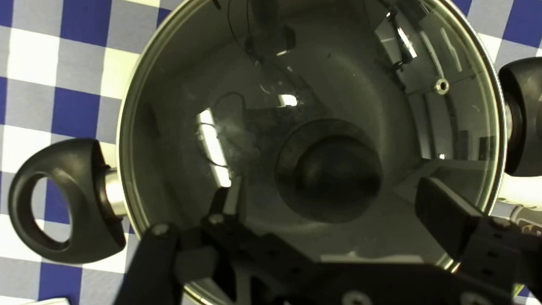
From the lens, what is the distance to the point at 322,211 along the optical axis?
0.163 m

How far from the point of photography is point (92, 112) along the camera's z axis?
293mm

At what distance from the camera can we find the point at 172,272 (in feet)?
0.295

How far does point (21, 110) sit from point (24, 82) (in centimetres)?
2.7

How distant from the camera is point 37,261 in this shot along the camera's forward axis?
0.317 metres

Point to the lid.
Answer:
[254,97]

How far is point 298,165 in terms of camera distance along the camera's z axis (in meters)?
0.162

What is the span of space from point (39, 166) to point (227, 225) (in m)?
0.153

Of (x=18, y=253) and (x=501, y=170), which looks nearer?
(x=501, y=170)

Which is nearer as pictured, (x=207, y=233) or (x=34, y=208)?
(x=207, y=233)

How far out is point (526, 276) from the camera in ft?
0.376

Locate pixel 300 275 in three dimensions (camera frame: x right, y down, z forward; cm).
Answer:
(0.8, 3.2, 8.3)

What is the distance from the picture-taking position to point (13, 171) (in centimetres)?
29.9

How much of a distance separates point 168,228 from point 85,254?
0.141 meters

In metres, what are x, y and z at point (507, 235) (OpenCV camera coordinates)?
(0.082, 0.028, 0.108)

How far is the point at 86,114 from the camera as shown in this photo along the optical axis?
293 millimetres

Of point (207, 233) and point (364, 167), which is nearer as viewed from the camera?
point (207, 233)

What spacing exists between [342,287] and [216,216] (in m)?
0.056
